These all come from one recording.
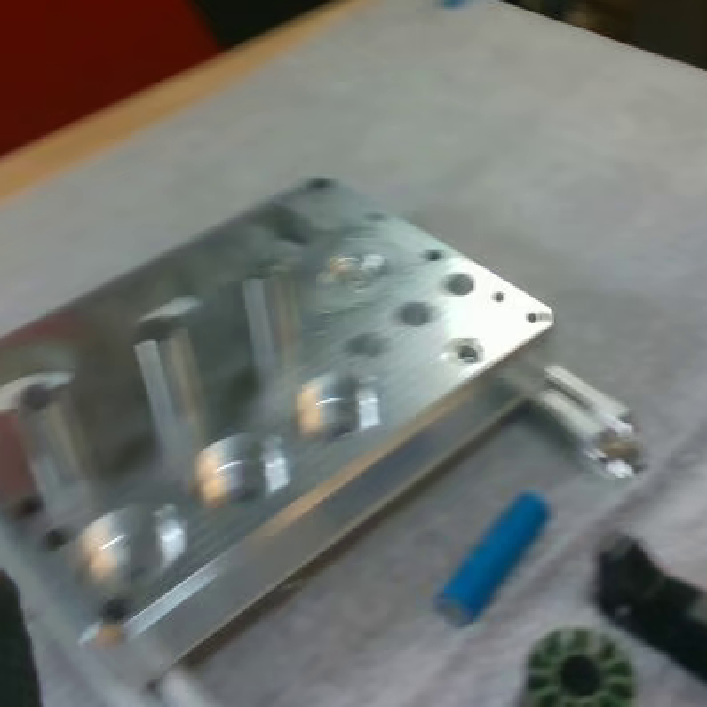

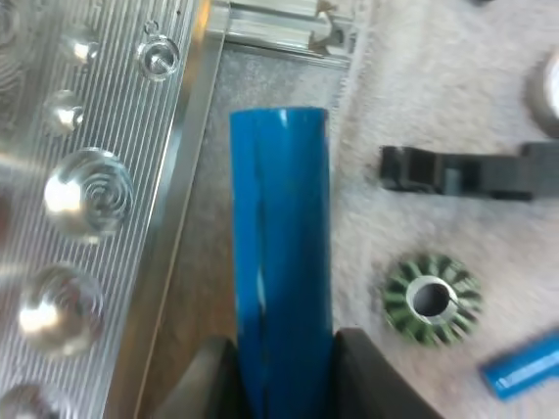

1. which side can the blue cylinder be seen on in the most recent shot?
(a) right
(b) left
a
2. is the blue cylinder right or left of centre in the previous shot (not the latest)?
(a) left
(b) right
b
